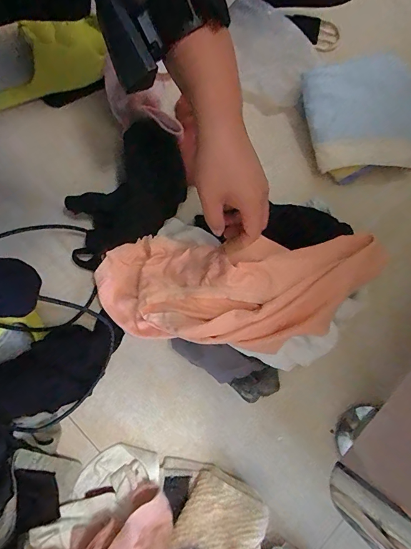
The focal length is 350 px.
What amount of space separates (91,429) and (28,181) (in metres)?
0.340

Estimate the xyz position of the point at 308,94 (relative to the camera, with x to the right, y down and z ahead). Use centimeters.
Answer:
(14.5, -25.2, 49.8)

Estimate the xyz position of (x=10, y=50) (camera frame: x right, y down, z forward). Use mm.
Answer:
(-263, -301, 479)

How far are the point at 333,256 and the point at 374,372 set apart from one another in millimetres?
177

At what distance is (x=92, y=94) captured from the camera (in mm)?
507

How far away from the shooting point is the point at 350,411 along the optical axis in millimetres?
448

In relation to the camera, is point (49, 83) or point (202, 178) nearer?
point (202, 178)

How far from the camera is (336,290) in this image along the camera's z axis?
39.1 centimetres

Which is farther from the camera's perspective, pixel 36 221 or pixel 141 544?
pixel 36 221

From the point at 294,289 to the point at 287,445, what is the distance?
199 mm

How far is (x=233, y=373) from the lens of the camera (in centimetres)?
41.6

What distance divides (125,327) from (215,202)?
20.4 centimetres

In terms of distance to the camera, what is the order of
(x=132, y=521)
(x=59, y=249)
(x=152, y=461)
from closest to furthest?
(x=132, y=521)
(x=152, y=461)
(x=59, y=249)

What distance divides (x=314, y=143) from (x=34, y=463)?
53.7 cm

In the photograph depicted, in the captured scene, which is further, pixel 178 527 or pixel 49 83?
pixel 49 83

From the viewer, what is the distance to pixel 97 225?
0.475m

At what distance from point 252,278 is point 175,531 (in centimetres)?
27.5

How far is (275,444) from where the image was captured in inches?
16.85

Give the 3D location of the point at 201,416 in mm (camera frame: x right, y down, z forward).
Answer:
(-5, 173, 434)

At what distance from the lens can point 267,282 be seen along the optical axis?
0.381 m

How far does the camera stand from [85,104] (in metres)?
0.508

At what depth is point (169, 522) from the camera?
1.199 feet

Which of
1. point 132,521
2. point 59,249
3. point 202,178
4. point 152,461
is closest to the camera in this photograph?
point 202,178
